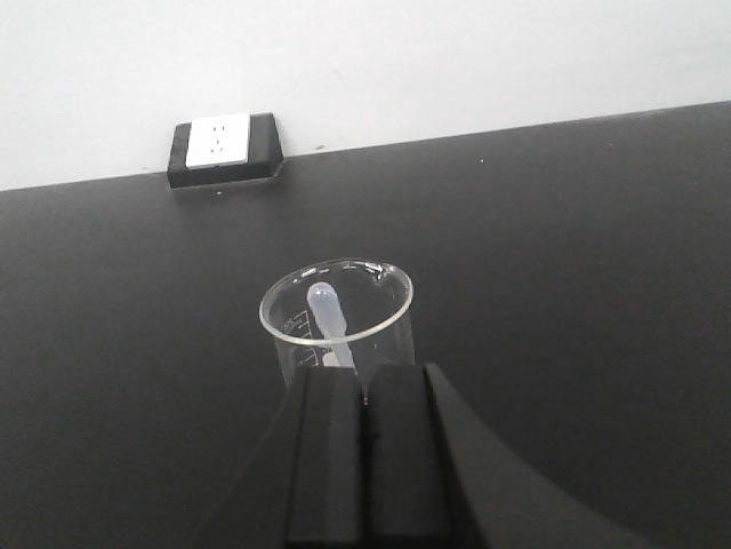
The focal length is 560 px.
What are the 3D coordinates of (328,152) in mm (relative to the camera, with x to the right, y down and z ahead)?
(-56, -156, 837)

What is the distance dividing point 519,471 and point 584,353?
0.298m

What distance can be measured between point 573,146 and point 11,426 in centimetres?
63.9

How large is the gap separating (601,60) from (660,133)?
139 millimetres

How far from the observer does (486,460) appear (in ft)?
0.269

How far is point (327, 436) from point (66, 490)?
29.2 centimetres

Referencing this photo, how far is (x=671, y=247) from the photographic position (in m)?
0.457

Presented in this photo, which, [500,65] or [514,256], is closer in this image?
[514,256]

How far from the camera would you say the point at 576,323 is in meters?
0.385

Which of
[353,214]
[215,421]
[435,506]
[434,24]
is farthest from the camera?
[434,24]

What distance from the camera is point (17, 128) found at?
84.8 centimetres

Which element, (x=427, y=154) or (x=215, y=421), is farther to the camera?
(x=427, y=154)

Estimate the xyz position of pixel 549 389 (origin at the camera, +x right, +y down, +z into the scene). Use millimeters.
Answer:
(107, 77, 329)

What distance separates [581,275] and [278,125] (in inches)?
20.93

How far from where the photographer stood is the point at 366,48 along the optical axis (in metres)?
0.773

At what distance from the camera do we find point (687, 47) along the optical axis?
74.7 centimetres

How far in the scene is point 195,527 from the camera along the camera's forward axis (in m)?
0.277

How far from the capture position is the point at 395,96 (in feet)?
2.625

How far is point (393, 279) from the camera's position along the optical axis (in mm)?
294

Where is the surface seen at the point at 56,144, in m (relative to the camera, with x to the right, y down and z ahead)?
(-0.467, -0.170, 0.856)

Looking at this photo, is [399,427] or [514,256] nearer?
[399,427]

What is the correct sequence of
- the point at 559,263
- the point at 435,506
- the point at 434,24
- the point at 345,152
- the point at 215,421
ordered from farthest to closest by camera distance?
1. the point at 345,152
2. the point at 434,24
3. the point at 559,263
4. the point at 215,421
5. the point at 435,506

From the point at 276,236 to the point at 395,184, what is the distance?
6.63 inches
